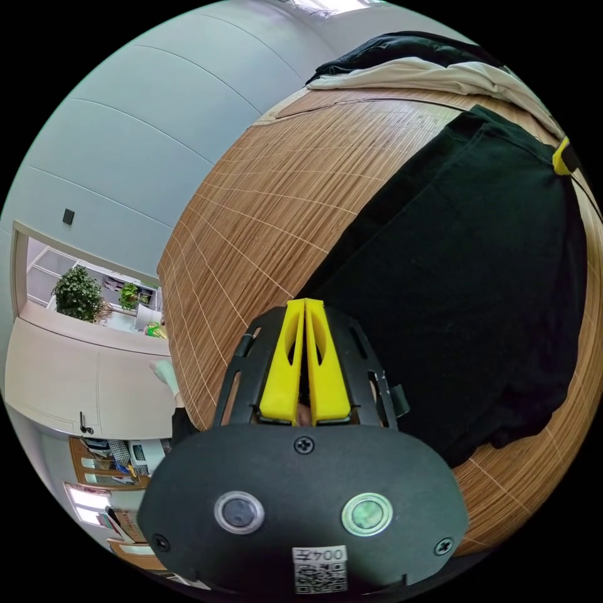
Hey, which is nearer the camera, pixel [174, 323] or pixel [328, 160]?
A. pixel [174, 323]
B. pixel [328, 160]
B
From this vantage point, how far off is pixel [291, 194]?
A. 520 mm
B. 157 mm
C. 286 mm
C
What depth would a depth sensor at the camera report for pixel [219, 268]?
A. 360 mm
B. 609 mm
A
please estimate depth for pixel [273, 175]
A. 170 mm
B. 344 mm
B
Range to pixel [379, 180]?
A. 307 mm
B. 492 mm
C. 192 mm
C
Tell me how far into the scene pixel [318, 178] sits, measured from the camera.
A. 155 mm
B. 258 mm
B
